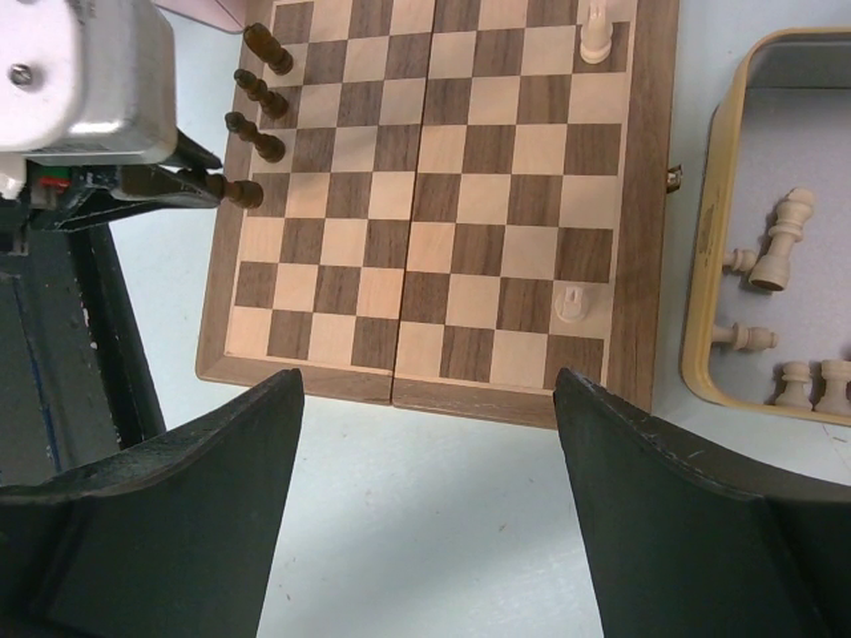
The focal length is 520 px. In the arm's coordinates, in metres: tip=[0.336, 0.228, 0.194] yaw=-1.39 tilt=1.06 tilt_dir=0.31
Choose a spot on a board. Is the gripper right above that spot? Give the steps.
Board: pixel (450, 186)
Spot straight below the gripper: (493, 390)
Offset right in the image ~ -0.022 m
Offset up in the image ~ 0.122 m
Image right, in the arm's axes = (cos(yaw), sin(yaw)) = (cos(-1.39), sin(-1.39)) = (0.180, -0.984)
Image up, in the arm's axes = (-sin(yaw), cos(yaw)) = (0.984, 0.180)
Move = offset right * image right + offset up * image up = -0.022 * (0.180, -0.984) + 0.122 * (0.984, 0.180) = (0.116, 0.044) m
New position = tip + move = (0.336, 0.228) + (0.116, 0.044) = (0.452, 0.272) m
Length of the move = sqrt(0.116**2 + 0.044**2) = 0.124 m
Lined up (within 0.02 m)? 0.124 >= 0.02, so no
